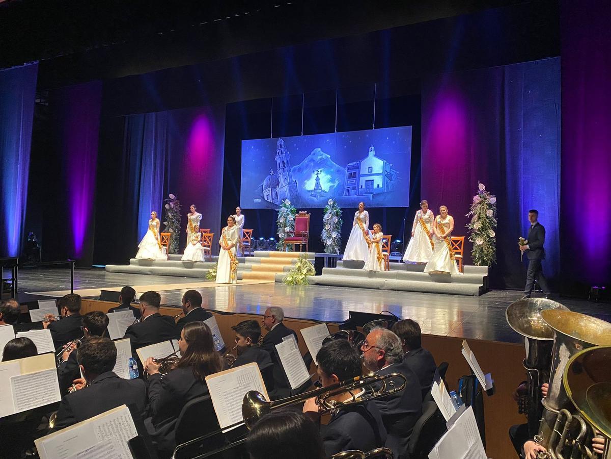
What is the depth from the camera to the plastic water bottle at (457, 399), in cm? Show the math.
Edge pixels: (451, 391), (460, 407)
Physical span across the line of sight ≈ 9.0 cm
Apparent span = √((460 − 451)² + (407 − 391)²) = 18 px
Focal length ≈ 470 px
Depth = focal length × physical span ÷ apparent span = 470 × 9.0 ÷ 18 = 235.0 cm
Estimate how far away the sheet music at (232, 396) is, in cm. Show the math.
Edge pixels: (224, 370), (242, 424)
Physical span across the line of sight ≈ 23.5 cm
Apparent span = √((242 − 224)² + (424 − 370)²) = 57 px
Depth = focal length × physical span ÷ apparent span = 470 × 23.5 ÷ 57 = 193.8 cm
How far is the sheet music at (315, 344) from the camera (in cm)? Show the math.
Edge pixels: (301, 329), (317, 365)
Physical span across the line of sight ≈ 26.6 cm
Apparent span = √((317 − 301)² + (365 − 329)²) = 39 px
Depth = focal length × physical span ÷ apparent span = 470 × 26.6 ÷ 39 = 320.6 cm
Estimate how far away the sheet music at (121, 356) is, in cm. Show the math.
Edge pixels: (123, 338), (122, 378)
Physical span across the line of sight ≈ 24.0 cm
Apparent span = √((123 − 122)² + (378 − 338)²) = 40 px
Depth = focal length × physical span ÷ apparent span = 470 × 24.0 ÷ 40 = 282.0 cm
